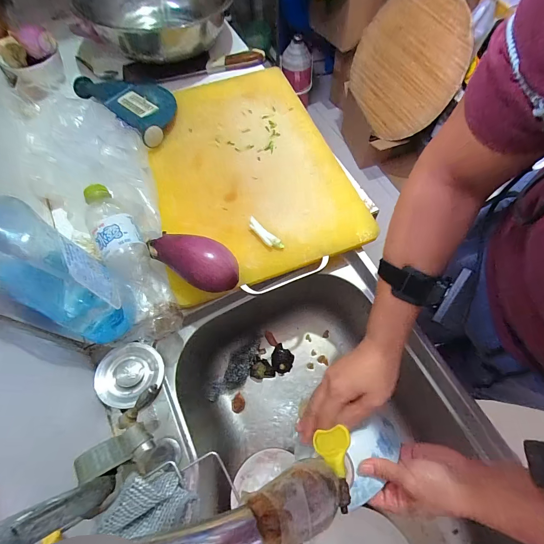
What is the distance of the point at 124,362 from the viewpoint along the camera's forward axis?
1.337 ft

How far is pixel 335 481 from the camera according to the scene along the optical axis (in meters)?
0.151

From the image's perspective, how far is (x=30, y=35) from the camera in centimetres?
55.6

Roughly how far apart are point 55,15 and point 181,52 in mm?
535

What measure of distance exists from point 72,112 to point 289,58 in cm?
127.2

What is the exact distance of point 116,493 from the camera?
22.6 centimetres

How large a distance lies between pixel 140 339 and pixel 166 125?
38.8 cm

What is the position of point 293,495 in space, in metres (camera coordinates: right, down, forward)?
(0.009, 0.097, 0.130)

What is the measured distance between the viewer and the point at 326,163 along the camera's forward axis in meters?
0.524

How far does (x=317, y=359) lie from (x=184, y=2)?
93.8 cm

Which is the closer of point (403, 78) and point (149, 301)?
point (149, 301)

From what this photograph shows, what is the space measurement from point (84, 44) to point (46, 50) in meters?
0.145

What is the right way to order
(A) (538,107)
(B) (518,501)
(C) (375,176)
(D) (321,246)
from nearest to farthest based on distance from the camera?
(A) (538,107)
(B) (518,501)
(D) (321,246)
(C) (375,176)

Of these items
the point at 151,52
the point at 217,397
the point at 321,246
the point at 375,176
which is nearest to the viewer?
the point at 321,246

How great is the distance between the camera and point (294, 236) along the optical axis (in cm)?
45.6

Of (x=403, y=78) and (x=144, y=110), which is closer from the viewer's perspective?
(x=144, y=110)

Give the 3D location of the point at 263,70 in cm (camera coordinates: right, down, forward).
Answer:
(-1.8, -43.1, 64.1)

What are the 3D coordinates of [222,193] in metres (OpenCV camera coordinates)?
(-0.082, -0.129, 0.492)

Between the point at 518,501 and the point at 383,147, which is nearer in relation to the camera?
the point at 518,501

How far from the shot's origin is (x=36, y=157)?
0.468 m

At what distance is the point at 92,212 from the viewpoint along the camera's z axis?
407 millimetres

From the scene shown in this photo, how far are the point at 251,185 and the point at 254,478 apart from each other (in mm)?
472

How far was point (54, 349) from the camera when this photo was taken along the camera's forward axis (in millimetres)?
352
